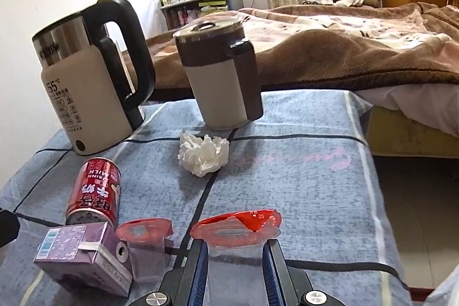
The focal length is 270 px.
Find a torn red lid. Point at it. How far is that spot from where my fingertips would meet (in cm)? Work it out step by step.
Where the fingertips would meet: at (234, 256), depth ≈ 12.9 cm
Torn red lid: at (237, 227), depth ≈ 11.9 cm
Forward = object depth - fingertip depth = 11.9 - 12.9 = -1.0 cm
Right of the fingertips ≈ 0.1 cm
Down from the fingertips ≈ -1.6 cm
Total distance = √(forward² + right² + down²) = √((-1.0)² + 0.1² + (-1.6)²) = 1.9 cm
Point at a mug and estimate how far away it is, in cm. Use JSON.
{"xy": [222, 78], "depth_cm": 29.5}
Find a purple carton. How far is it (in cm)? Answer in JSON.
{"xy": [83, 259], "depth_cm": 15.6}
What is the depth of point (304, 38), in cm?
60.7
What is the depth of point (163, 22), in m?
2.23
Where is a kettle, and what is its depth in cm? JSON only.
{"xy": [92, 82], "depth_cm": 32.7}
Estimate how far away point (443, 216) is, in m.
0.71
